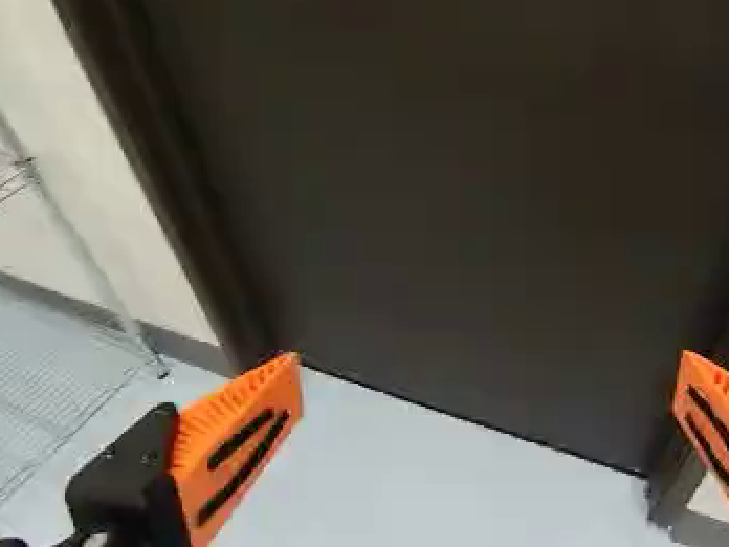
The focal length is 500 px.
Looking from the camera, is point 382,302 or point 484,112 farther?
point 382,302

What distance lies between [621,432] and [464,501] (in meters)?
0.324

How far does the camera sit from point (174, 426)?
14.9 centimetres

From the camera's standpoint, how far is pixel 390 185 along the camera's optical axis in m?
0.745

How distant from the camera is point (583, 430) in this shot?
0.893 meters

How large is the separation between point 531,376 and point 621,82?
0.545 m

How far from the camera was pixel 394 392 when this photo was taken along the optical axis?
3.682 feet

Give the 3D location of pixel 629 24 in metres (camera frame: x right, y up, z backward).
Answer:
(0.259, 0.248, -0.441)

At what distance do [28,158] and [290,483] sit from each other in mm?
745

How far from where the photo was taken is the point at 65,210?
1.096m

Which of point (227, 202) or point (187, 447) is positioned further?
point (227, 202)

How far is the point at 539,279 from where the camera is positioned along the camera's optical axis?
2.331ft

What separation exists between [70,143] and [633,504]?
1184mm

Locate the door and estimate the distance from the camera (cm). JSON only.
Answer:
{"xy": [459, 86], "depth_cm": 58.6}

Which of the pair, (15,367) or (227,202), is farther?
(15,367)

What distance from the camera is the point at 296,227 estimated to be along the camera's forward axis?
3.025 ft

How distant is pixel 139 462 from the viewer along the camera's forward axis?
135 mm

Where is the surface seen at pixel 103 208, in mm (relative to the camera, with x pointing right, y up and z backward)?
(-470, 123, -1048)
